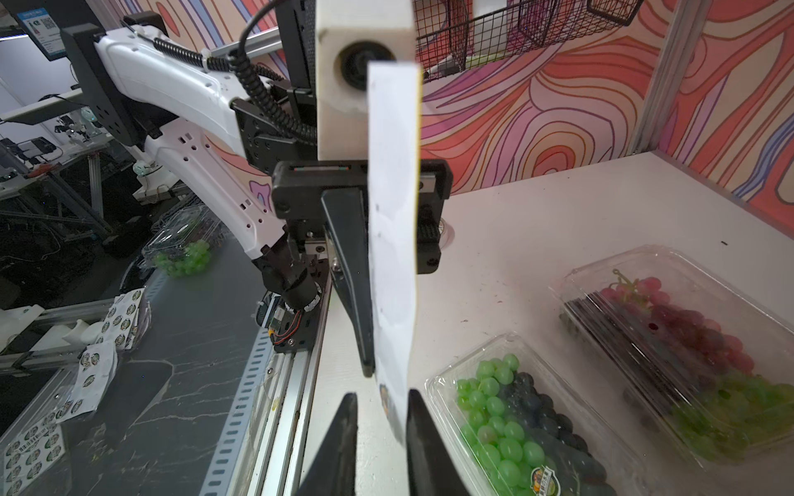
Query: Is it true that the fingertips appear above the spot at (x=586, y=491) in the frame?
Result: yes
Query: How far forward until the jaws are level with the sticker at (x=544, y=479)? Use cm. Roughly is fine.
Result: 7 centimetres
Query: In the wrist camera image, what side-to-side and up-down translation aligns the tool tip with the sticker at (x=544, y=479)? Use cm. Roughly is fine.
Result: right 13 centimetres, down 18 centimetres
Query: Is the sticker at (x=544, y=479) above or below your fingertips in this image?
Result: below
